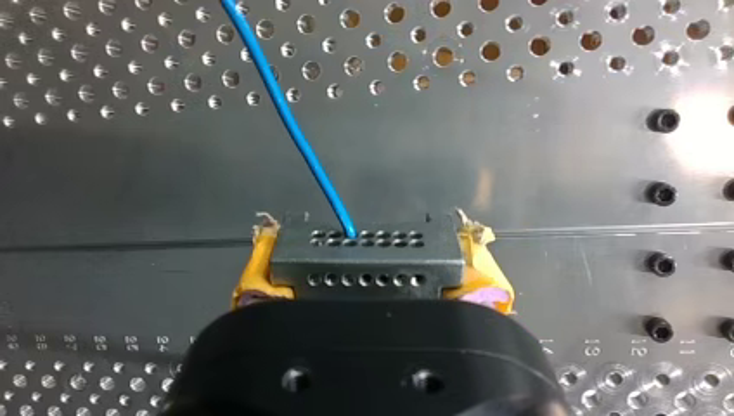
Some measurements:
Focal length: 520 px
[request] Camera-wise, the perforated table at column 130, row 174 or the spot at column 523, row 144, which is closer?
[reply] The closer one is the spot at column 523, row 144.
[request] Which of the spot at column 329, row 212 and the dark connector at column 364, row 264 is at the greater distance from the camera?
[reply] Farther: the spot at column 329, row 212
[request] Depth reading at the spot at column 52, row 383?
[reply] About 12.3 in.
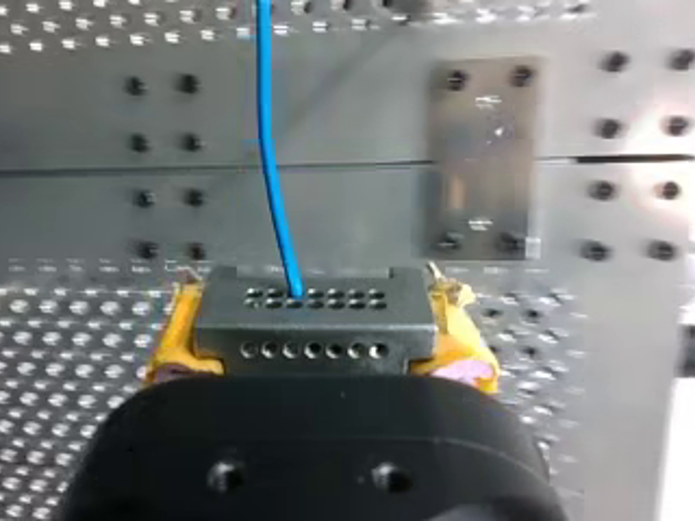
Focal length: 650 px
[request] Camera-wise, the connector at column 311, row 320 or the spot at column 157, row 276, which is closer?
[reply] The closer one is the connector at column 311, row 320.
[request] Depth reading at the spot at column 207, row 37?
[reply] About 13.8 in.
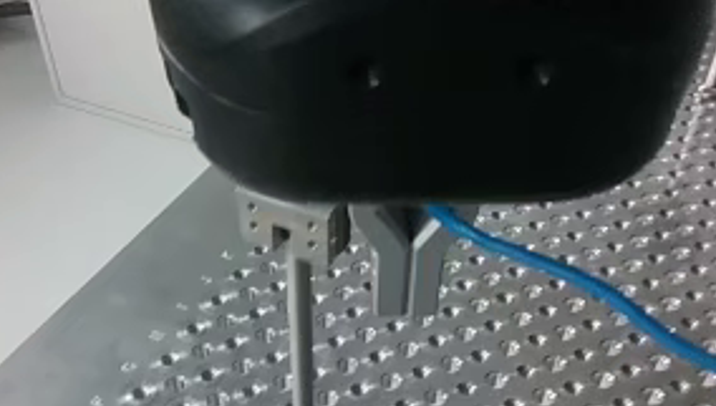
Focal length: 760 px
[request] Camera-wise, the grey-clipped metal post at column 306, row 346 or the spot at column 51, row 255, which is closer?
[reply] The closer one is the grey-clipped metal post at column 306, row 346.
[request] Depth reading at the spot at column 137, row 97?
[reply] About 64.9 in.
